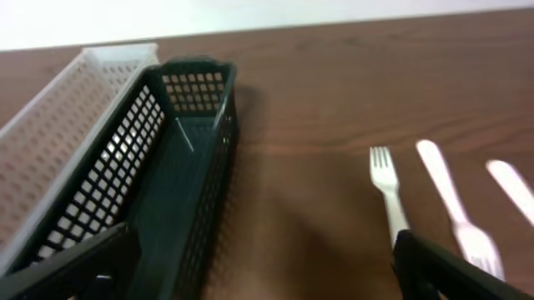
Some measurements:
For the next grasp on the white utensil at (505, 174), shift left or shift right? right
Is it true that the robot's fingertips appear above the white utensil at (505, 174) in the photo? no
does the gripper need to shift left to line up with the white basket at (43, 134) yes
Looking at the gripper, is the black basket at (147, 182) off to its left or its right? left
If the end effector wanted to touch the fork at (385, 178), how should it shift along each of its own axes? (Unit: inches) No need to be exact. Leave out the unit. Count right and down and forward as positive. [5, 3, 7]
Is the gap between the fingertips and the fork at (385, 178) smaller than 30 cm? yes
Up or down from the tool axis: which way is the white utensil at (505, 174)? down
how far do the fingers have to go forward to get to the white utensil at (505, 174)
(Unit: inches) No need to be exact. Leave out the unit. 7
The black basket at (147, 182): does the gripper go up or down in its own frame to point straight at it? down
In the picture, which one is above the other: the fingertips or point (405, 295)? the fingertips
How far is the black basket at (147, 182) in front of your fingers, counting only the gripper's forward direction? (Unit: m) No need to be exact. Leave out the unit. 0.21
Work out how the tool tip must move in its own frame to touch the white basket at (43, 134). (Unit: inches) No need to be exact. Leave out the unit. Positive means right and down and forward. [-11, 2, 9]
